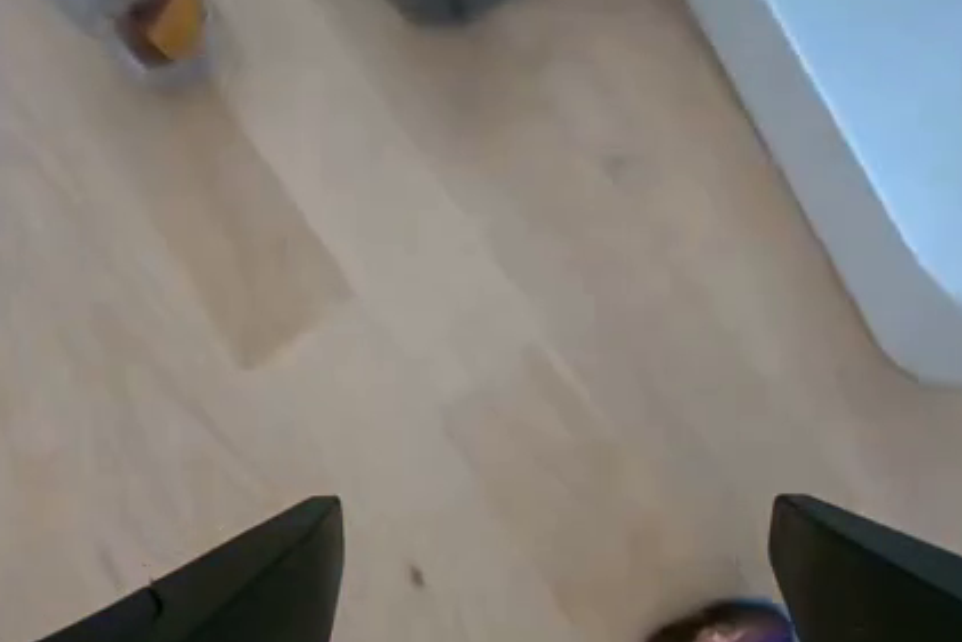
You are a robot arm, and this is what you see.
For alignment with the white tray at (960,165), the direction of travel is right.
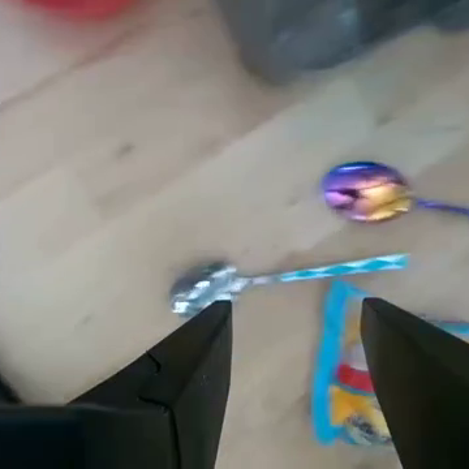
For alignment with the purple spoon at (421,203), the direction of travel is right.
